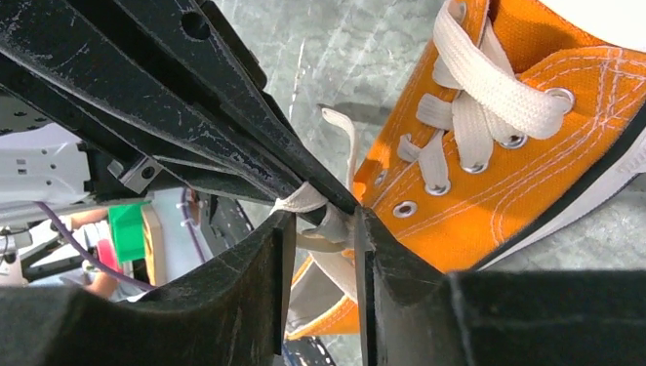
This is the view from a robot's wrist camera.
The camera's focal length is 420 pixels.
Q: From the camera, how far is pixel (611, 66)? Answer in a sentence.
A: Pixel (611, 66) has a depth from the camera of 4.2 inches.
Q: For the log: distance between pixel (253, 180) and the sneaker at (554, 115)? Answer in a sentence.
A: The 3D distance between pixel (253, 180) and the sneaker at (554, 115) comes to 3.6 inches.
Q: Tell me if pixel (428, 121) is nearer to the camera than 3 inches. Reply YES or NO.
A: NO
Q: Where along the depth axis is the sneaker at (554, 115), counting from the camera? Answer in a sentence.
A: From where the picture was taken, the sneaker at (554, 115) is about 4.3 inches away.
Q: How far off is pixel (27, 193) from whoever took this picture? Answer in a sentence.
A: Pixel (27, 193) appears at a camera distance of 17.6 inches.
